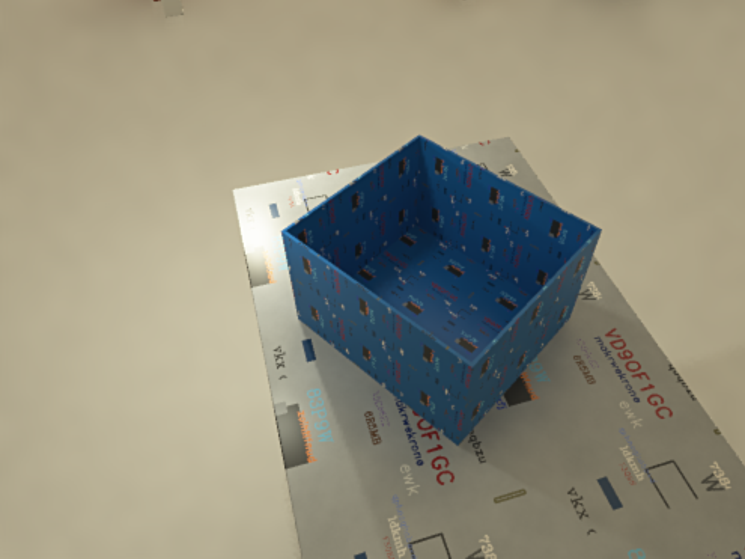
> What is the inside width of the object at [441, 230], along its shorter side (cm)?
30.7
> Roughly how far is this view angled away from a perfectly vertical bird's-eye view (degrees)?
41
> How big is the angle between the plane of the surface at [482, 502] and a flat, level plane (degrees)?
0
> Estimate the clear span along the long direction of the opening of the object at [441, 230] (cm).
34.1
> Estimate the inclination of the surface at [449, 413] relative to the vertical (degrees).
0
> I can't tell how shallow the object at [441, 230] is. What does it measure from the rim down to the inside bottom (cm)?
21.1
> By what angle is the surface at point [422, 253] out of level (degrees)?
0
